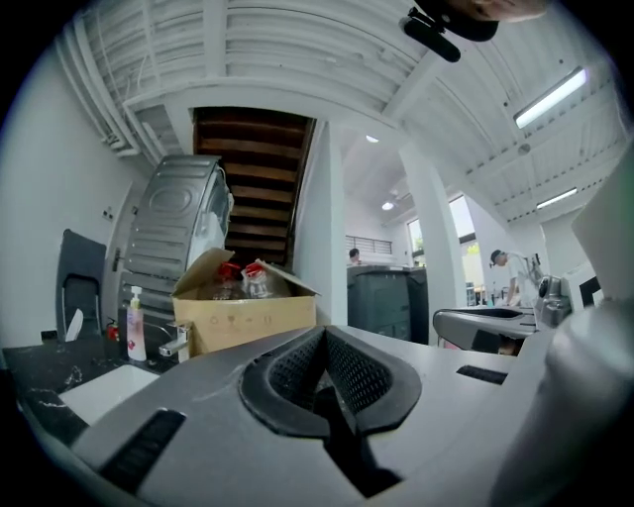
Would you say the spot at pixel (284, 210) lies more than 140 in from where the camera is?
Nope
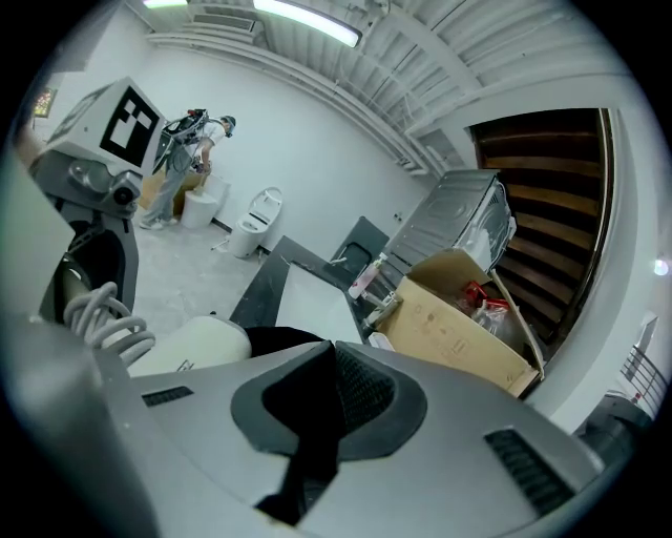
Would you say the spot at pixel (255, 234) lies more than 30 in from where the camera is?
Yep
